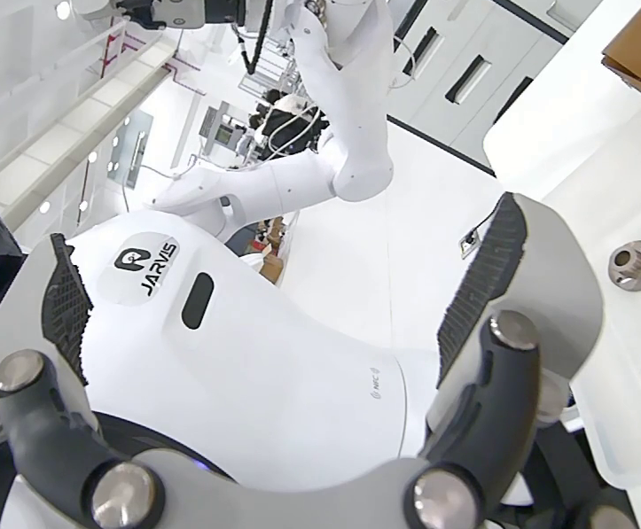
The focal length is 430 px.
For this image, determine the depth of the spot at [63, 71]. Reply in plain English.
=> The camera is 4.72 m from the spot at [63, 71].
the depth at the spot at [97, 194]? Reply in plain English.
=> It's roughly 5.82 m from the lens.
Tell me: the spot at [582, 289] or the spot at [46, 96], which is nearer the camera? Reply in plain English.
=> The spot at [582, 289] is nearer the lens.
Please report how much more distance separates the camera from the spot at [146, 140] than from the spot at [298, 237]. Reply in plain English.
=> I'd say 0.83 m.
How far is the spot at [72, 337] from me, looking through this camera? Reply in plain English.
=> Around 0.10 m.
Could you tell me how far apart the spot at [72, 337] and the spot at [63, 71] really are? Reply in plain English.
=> approx 6.06 m
